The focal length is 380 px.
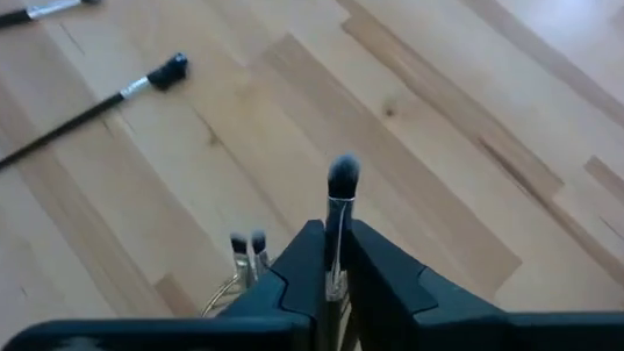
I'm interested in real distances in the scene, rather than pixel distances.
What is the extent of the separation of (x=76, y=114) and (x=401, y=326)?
27.5 cm

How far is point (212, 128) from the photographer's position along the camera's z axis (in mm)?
258

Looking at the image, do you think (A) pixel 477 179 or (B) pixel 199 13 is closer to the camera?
(A) pixel 477 179

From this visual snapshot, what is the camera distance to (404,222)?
239 mm

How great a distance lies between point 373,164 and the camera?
0.25 metres

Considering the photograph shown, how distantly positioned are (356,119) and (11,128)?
0.24m

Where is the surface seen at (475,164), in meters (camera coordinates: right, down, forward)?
(0.107, -0.007, 0.249)

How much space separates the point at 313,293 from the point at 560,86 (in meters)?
0.28

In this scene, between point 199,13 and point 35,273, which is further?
point 199,13

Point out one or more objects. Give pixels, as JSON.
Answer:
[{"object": "dark bristles", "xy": [343, 179]}]

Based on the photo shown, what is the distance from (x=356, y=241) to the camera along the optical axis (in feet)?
0.30

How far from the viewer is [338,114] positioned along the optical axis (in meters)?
0.26

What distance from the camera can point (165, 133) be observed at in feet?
0.84

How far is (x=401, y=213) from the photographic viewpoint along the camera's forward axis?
0.791 feet

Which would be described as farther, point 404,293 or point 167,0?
point 167,0

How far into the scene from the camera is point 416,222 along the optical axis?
23.9 centimetres

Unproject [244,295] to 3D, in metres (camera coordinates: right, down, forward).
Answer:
(-0.011, 0.020, 0.064)

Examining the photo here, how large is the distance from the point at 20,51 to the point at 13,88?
0.03 meters
